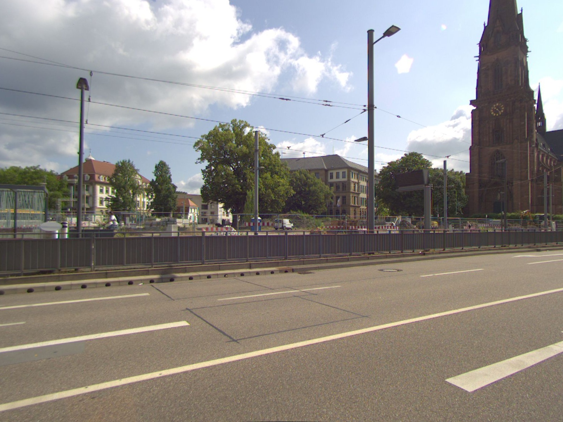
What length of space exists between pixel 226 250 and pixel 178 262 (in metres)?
1.44

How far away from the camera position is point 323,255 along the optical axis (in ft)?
40.4

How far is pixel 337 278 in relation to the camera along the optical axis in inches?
348

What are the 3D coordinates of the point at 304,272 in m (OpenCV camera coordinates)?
(0.68, 1.74, 10.27)

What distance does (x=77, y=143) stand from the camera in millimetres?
8754

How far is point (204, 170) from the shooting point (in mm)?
67749

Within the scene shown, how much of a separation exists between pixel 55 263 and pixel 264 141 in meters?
67.7

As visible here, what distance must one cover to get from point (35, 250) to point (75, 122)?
3.14 m

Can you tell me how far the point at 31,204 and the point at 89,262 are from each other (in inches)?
425

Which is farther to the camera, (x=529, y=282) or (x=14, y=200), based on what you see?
(x=14, y=200)

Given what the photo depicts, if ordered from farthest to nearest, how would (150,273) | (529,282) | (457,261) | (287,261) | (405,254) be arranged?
(405,254), (457,261), (287,261), (150,273), (529,282)

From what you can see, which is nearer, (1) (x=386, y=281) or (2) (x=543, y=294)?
(2) (x=543, y=294)

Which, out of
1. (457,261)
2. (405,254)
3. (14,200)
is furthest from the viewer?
(14,200)

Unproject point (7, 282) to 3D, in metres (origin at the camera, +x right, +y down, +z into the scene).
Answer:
(-6.08, 1.52, 7.75)

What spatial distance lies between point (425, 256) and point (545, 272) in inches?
200

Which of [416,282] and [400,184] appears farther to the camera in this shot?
[400,184]

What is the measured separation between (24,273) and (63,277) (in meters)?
0.78

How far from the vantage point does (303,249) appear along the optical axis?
39.5 feet

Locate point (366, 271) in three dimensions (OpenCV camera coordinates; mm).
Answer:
(2551, 1749, 10389)

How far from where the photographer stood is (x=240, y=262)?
10.7m

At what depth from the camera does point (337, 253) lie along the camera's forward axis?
12.8m

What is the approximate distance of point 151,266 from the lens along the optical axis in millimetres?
9361

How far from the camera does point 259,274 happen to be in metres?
9.80
